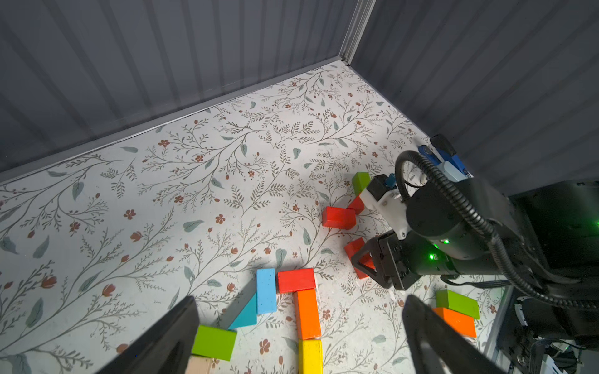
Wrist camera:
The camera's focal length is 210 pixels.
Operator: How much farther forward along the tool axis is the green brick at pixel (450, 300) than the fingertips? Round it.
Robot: Roughly 18 centimeters ahead of the tips.
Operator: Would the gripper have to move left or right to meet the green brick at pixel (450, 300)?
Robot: From what I can see, right.
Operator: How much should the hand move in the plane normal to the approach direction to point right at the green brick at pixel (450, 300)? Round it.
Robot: Aligning the claw with the green brick at pixel (450, 300) in the tool frame takes 27 centimeters right and 25 centimeters down.
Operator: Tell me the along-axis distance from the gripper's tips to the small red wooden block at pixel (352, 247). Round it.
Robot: Still 23 centimeters.
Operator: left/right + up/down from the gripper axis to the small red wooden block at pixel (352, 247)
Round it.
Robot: In the end effector's frame, pointing the fingers straight at the small red wooden block at pixel (352, 247) calls for a shift of 10 centimeters right and 18 centimeters down.
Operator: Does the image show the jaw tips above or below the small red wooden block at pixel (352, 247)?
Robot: The jaw tips appear below the small red wooden block at pixel (352, 247) in the image.
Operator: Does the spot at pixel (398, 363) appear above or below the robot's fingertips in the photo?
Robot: The spot at pixel (398, 363) appears below the robot's fingertips in the photo.
